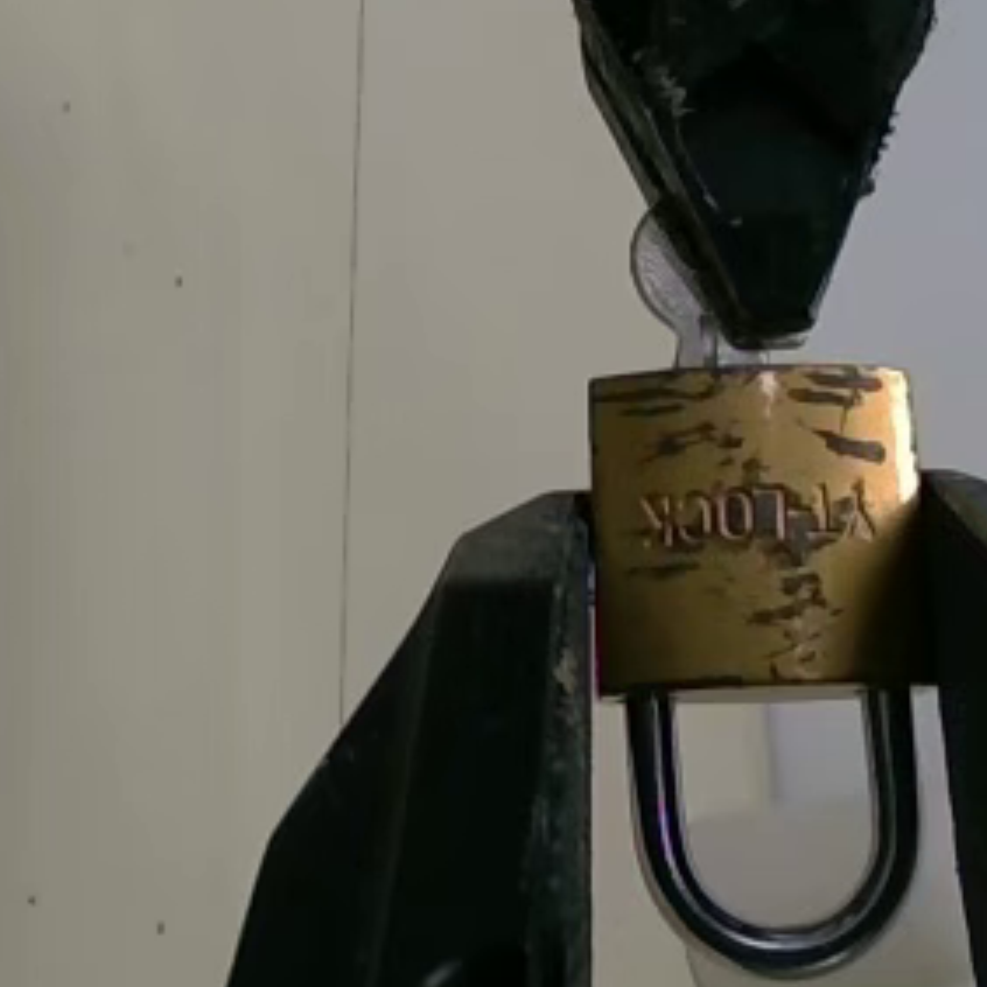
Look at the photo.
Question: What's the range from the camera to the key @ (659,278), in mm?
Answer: 107 millimetres

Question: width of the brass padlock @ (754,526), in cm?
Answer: 2.3 centimetres

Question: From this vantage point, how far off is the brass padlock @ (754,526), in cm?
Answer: 9.5 centimetres

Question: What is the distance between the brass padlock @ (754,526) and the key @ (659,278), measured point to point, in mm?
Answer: 23 millimetres

